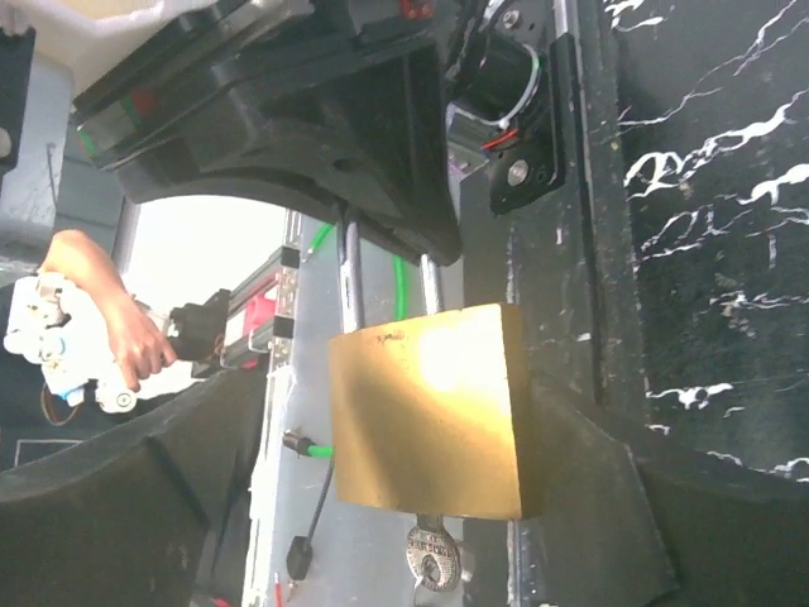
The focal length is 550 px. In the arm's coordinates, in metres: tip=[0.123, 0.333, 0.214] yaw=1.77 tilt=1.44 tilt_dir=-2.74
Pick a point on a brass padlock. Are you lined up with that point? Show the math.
Brass padlock: pixel (432, 429)
Where the gripper would land, going straight down: (386, 380)
Offset right in the image ≈ 0.010 m
Offset up in the image ≈ -0.015 m
Image right, in the arm's axes = (cos(yaw), sin(yaw)) = (cos(1.77), sin(1.77)) = (-0.198, 0.980)
Image up, in the arm's axes = (-sin(yaw), cos(yaw)) = (-0.980, -0.198)
Move = offset right × image right + offset up × image up = 0.010 × (-0.198, 0.980) + (-0.015) × (-0.980, -0.198) = (0.013, 0.013) m
Goal = tip + move = (0.123, 0.333) + (0.013, 0.013) = (0.136, 0.346) m
Distance to move = √(0.013² + 0.013²) = 0.018 m
Lined up (within 0.02 m)? 0.018 < 0.02, so yes
